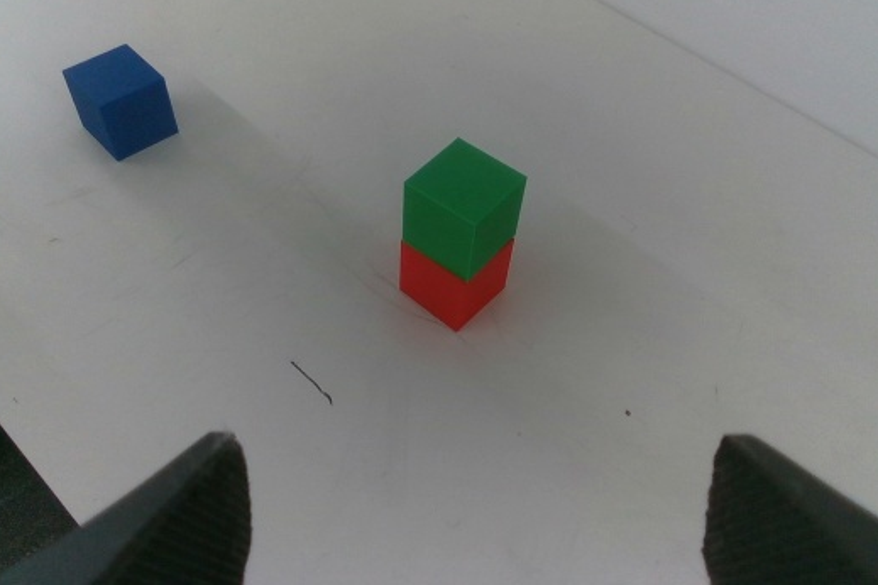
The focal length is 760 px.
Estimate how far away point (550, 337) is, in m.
0.487
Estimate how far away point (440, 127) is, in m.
0.586
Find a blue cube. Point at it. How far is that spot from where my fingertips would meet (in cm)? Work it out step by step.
Where the fingertips would meet: pixel (484, 483), depth: about 11.9 cm
Blue cube: pixel (122, 98), depth: about 52.1 cm
Forward = object depth - fingertip depth = 52.1 - 11.9 = 40.2 cm
Right of the fingertips: about -22.3 cm
Down from the fingertips: about -15.4 cm
Straight-line distance = sqrt(forward^2 + right^2 + down^2) = sqrt(40.2^2 + (-22.3)^2 + (-15.4)^2) = 48.5 cm
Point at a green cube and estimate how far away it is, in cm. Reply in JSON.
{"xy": [462, 205], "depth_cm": 40.8}
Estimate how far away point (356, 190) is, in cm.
54.7
